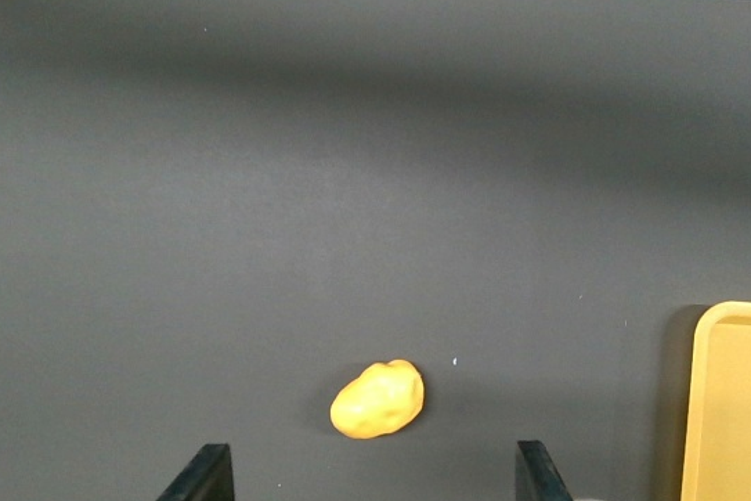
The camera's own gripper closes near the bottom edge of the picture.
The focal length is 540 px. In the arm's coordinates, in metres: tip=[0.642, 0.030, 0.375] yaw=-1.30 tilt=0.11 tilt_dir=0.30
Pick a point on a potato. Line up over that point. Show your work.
Potato: at (376, 400)
Spot straight below the gripper: (402, 347)
Gap right in the image: about -0.023 m
Gap up in the image: about -0.043 m
Image right, in the arm's axes = (cos(yaw), sin(yaw)) = (cos(-1.30), sin(-1.30)) = (0.267, -0.964)
Image up, in the arm's axes = (-sin(yaw), cos(yaw)) = (0.964, 0.267)
Move = gap right * image right + gap up * image up = -0.023 * (0.267, -0.964) + (-0.043) * (0.964, 0.267) = (-0.048, 0.011) m
Target = tip + move = (0.642, 0.030) + (-0.048, 0.011) = (0.594, 0.041) m
Distance to move = sqrt((-0.048)^2 + 0.011^2) = 0.049 m
Lined up to begin with (within 0.02 m)? 0.049 >= 0.02, so no
